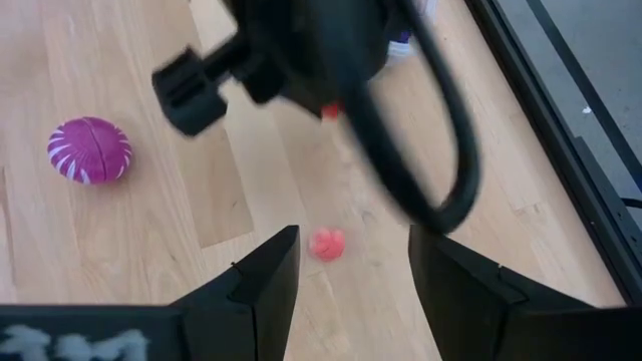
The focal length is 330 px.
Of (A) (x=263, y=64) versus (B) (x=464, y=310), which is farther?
(A) (x=263, y=64)

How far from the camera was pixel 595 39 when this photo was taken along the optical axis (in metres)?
1.507

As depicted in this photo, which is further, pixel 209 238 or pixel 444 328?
pixel 209 238

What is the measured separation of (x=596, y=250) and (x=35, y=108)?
0.537m

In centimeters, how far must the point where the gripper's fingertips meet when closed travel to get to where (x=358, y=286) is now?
18.2

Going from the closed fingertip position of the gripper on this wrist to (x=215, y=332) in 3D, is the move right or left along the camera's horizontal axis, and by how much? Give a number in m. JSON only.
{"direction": "left", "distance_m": 0.025}

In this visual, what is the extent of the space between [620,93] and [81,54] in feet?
6.367

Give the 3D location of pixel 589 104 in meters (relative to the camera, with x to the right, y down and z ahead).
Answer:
(1.158, -0.341, 1.397)

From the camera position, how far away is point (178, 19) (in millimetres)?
330

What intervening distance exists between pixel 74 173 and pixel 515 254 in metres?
0.376

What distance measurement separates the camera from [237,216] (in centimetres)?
28.2

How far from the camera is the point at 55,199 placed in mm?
271

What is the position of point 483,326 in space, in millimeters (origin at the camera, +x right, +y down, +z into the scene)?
(32, 29, 64)

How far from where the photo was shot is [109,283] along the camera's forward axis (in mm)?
258

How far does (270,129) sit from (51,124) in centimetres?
19.5

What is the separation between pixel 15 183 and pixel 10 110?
2.74 inches

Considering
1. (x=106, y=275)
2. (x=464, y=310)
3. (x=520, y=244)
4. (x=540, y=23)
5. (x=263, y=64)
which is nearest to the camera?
(x=464, y=310)

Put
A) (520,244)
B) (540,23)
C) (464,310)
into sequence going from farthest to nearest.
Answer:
1. (540,23)
2. (520,244)
3. (464,310)

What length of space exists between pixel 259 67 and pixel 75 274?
0.226m

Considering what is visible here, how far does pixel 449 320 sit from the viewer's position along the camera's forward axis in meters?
0.078

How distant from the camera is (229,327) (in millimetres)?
49

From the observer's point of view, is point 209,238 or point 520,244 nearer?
point 209,238

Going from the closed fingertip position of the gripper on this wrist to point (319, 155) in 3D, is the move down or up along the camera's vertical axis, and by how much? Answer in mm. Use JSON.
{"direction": "up", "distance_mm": 44}

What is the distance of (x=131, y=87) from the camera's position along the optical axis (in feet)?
1.002

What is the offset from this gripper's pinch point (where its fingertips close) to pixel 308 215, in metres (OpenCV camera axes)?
(-0.024, 0.010, 0.179)

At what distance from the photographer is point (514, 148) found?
32.6 centimetres

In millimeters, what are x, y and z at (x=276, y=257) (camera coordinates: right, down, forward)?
(-11, 18, 79)
